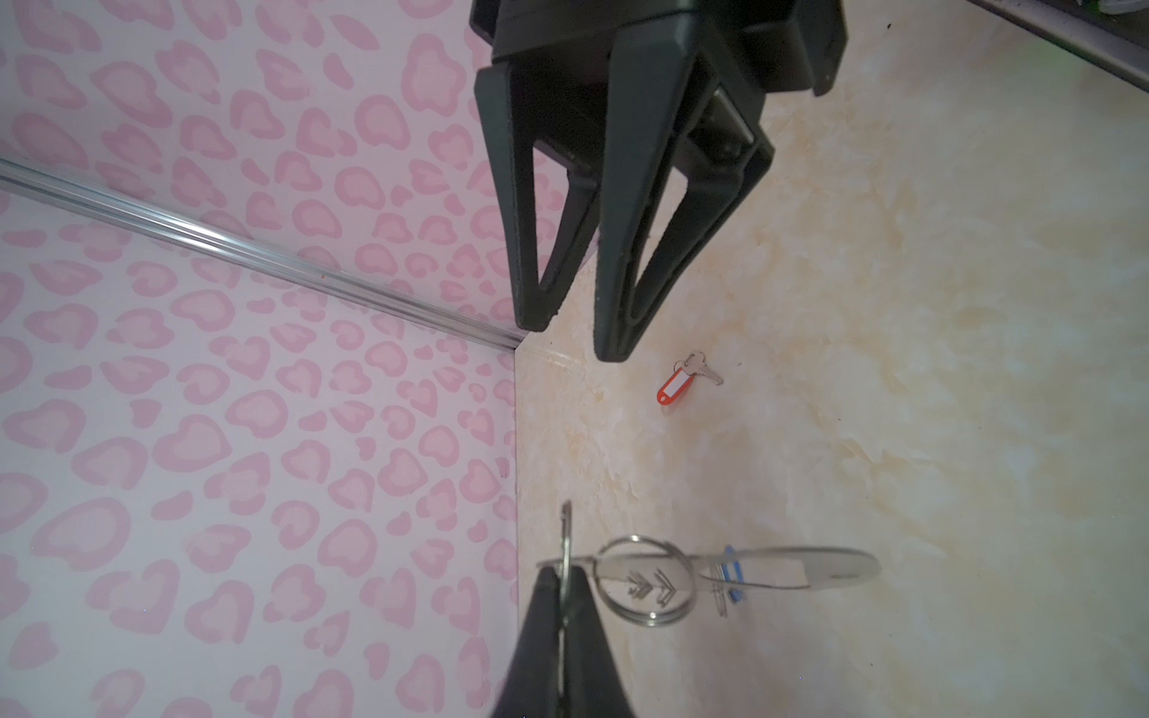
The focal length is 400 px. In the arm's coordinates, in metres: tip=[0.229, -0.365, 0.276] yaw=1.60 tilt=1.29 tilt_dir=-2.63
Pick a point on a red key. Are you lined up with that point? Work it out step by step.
Red key: pixel (678, 385)
Spot straight below the gripper: (976, 608)
Offset right in the picture ≈ -0.159 m
Offset up in the picture ≈ 0.197 m
Picture right, in the arm's axes = (cos(yaw), sin(yaw)) = (cos(1.60), sin(1.60)) = (-0.029, 1.000)
Picture up, in the arm's axes = (-sin(yaw), cos(yaw)) = (-1.000, -0.029)
Move = offset right · picture right + offset up · picture up = -0.159 · (-0.029, 1.000) + 0.197 · (-1.000, -0.029) = (-0.192, -0.165) m
New position = tip + move = (0.229, -0.365) + (-0.192, -0.165) = (0.037, -0.530) m
Length of the move = √((-0.192)² + (-0.165)²) = 0.253 m
Lined up (within 0.02 m)? 0.253 ≥ 0.02, so no
